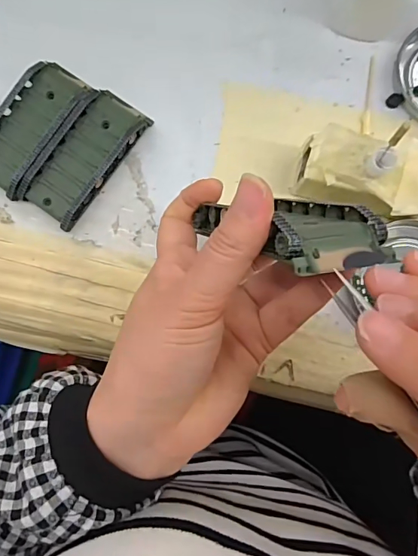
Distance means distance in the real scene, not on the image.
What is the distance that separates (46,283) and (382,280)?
20.5 centimetres

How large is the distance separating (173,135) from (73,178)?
7.7 centimetres

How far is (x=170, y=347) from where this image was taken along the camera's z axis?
0.170 meters

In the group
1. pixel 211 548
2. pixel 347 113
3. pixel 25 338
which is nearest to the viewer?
pixel 211 548

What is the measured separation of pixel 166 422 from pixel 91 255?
0.148 m

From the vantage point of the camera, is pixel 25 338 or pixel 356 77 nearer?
pixel 25 338

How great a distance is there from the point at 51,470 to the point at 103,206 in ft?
0.568

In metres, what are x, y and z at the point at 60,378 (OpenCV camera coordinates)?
(-0.078, 0.052, 0.218)

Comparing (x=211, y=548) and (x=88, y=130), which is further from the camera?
(x=88, y=130)

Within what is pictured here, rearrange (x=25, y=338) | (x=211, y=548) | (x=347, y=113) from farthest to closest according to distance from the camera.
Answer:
(x=347, y=113)
(x=25, y=338)
(x=211, y=548)

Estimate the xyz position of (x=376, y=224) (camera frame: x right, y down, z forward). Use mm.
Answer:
(62, -20, 174)

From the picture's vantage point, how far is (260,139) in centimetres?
30.5

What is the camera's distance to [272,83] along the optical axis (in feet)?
1.038

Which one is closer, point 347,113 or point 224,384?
point 224,384

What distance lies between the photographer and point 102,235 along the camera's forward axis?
0.958 ft

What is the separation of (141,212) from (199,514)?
0.611 ft

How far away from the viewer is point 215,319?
17.3 centimetres

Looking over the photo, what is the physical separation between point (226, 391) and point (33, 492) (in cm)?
9.8

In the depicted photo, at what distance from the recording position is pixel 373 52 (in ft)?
1.058

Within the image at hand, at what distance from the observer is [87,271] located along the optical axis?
285mm

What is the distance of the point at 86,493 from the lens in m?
0.193

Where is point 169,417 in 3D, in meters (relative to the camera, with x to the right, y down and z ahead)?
(-0.017, 0.058, 0.177)

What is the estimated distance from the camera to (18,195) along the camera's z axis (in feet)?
0.923
